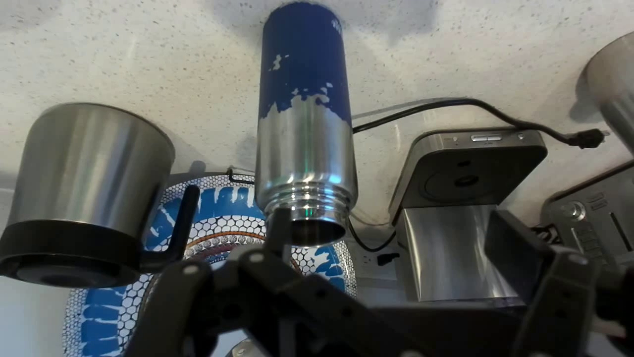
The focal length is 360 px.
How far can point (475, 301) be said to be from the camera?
22.41 inches

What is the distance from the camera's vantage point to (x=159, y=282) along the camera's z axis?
0.330 ft

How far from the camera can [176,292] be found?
95 mm

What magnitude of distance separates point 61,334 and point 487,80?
0.664 meters

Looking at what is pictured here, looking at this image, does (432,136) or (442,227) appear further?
(442,227)

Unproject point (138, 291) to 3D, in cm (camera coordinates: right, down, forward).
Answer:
(-25.7, 15.9, 51.6)

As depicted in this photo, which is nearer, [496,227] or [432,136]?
[496,227]

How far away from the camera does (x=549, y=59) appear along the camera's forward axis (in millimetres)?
382

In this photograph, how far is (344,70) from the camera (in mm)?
289

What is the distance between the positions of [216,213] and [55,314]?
27.2cm

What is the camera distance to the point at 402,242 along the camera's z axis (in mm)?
627

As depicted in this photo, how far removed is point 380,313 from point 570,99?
1.566 feet

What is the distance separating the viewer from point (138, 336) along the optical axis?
8.1cm

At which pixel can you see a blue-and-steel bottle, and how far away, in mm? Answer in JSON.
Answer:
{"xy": [307, 124], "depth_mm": 240}

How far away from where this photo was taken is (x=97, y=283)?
1.315ft

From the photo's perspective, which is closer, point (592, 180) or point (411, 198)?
point (411, 198)

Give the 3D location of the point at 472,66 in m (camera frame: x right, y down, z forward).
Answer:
(0.163, -0.121, 0.387)

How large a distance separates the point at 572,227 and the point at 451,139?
34.2 centimetres
